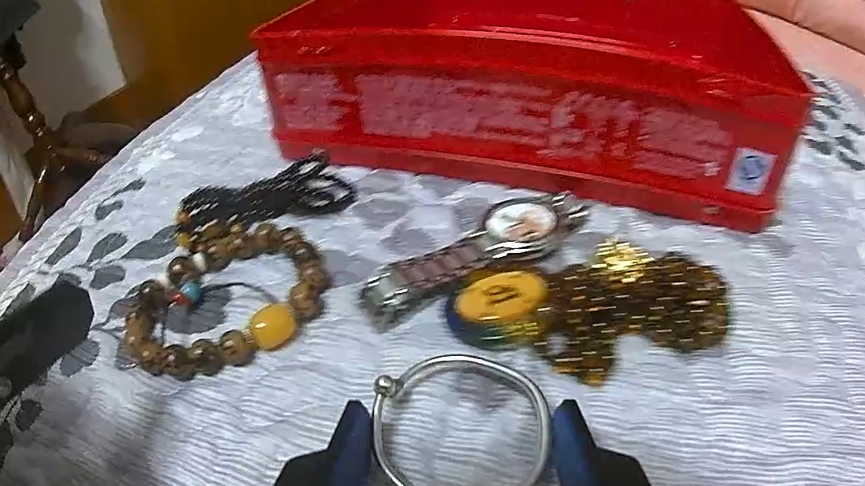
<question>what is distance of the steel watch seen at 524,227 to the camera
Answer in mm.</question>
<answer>~176 mm</answer>
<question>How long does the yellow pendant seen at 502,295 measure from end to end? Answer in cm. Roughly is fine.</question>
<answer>~3 cm</answer>
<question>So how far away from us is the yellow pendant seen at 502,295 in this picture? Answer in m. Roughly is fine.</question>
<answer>~0.16 m</answer>
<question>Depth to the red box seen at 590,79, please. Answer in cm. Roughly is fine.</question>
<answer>~16 cm</answer>
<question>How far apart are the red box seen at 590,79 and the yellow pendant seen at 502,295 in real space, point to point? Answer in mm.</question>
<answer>~86 mm</answer>
